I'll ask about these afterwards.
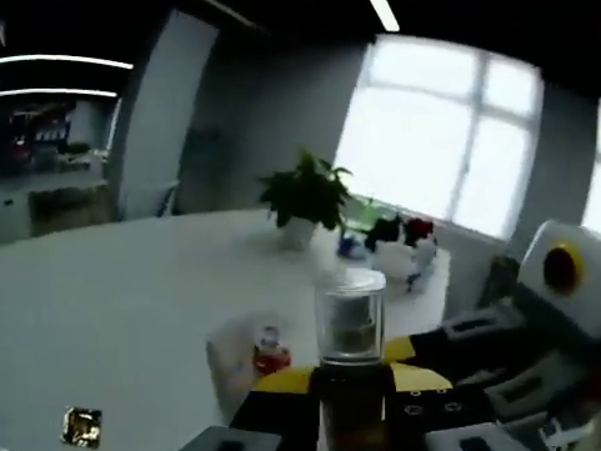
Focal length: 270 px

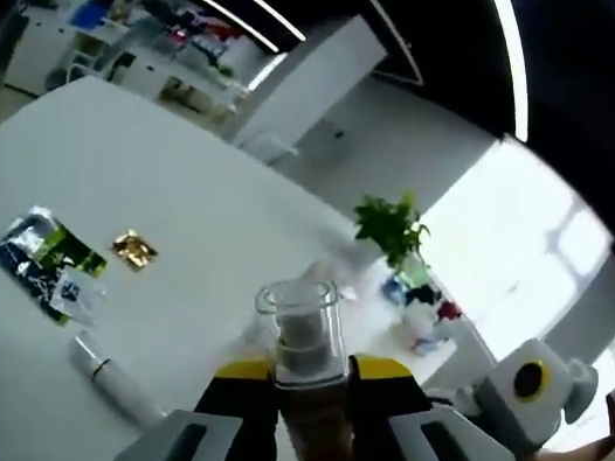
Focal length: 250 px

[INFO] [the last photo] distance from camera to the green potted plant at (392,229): 1.00 meters
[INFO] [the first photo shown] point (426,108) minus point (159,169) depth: -0.50 meters
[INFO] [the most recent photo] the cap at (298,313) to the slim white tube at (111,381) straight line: 0.22 meters
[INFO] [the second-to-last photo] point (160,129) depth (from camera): 2.35 meters
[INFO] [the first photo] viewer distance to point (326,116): 2.51 meters
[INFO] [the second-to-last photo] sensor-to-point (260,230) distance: 1.22 meters
